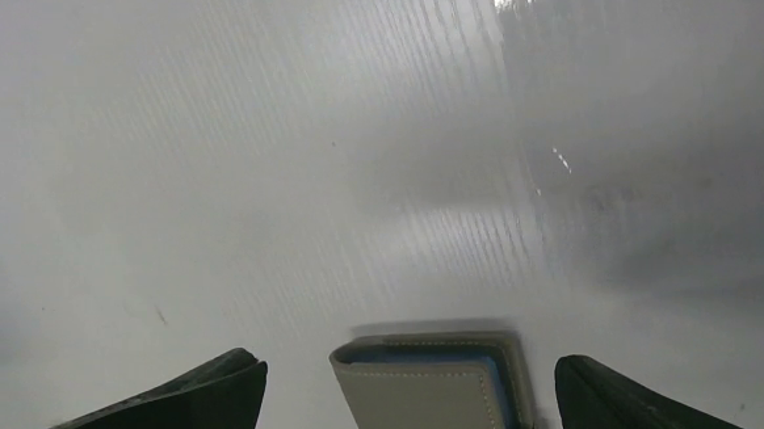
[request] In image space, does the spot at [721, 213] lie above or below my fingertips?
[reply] The spot at [721, 213] appears above the fingertips in the 2D image.
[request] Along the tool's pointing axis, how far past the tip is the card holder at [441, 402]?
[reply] 1.4 centimetres or so.
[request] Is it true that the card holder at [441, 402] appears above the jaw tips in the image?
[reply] No.
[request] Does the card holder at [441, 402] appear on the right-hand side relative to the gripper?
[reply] Yes
